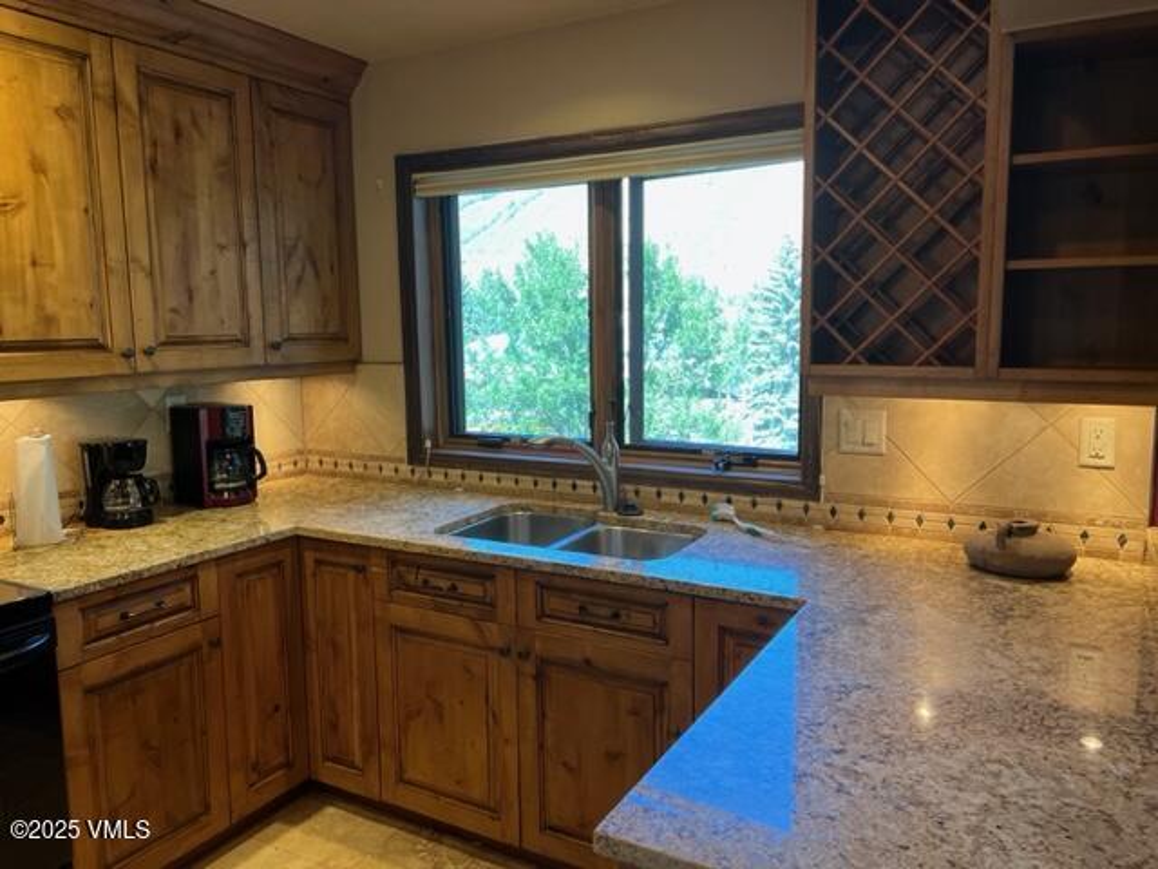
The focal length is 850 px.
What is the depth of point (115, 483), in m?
2.553
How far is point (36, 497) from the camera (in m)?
2.324
